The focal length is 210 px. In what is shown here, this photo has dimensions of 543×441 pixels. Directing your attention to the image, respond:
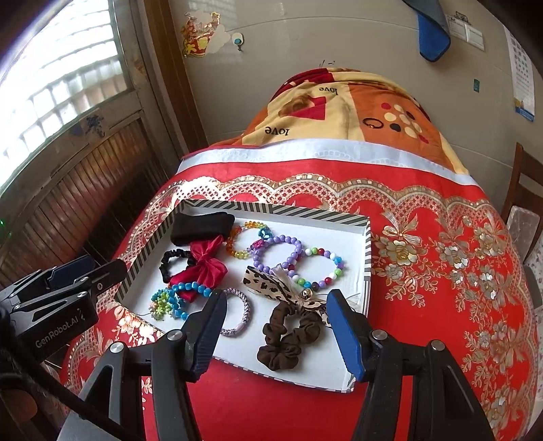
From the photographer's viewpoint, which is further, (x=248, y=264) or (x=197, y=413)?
(x=248, y=264)

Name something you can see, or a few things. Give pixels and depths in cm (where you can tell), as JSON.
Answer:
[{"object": "leopard bow", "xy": [272, 285], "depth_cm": 23.3}, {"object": "colourful bead bracelet", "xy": [322, 268]}, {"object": "rainbow bracelet", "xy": [246, 239]}, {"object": "brown scrunchie", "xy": [285, 337], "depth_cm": 20.1}, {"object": "purple bead bracelet", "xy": [276, 252]}, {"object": "red cloth", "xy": [441, 271], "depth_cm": 23.1}]

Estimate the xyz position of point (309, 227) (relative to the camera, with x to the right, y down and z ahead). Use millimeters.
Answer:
(55, -21, 318)

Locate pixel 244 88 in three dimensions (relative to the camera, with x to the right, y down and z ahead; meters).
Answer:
(-0.096, -0.514, 0.563)

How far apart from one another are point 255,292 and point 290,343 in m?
0.08

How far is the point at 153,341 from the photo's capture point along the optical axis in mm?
226

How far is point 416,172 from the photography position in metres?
0.31

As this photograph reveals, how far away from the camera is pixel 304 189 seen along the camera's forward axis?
34.0 centimetres

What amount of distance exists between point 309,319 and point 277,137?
36.4cm

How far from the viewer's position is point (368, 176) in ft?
1.08

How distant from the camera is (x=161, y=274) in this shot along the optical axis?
287 mm

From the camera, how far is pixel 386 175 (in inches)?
12.74

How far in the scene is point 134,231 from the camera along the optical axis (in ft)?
1.27

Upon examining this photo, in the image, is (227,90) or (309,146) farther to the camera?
(227,90)

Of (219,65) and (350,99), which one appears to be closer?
(350,99)

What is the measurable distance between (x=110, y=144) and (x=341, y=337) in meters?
0.63

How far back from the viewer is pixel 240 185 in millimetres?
381

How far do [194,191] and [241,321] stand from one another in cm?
29.4
